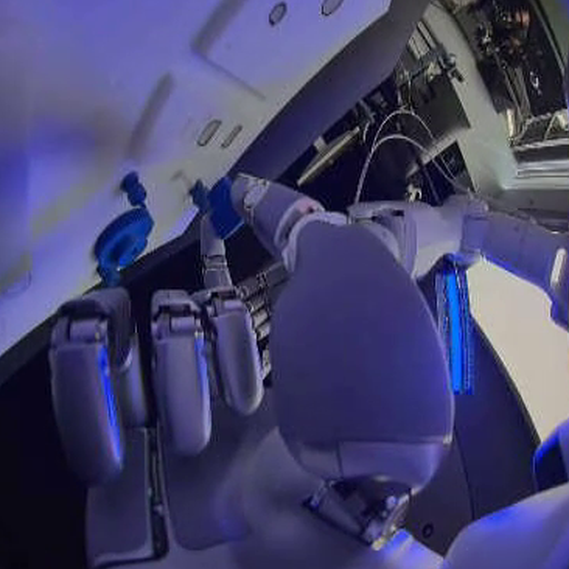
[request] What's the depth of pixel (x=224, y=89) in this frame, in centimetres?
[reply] 11.3 centimetres
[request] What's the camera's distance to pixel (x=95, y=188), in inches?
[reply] 3.6 inches
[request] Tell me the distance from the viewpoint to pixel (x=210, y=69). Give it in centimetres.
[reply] 9.0 centimetres
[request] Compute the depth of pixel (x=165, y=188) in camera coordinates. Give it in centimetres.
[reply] 17.3 centimetres
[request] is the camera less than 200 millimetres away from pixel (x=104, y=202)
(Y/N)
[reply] Y
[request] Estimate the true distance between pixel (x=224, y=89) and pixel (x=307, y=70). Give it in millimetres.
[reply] 101 millimetres
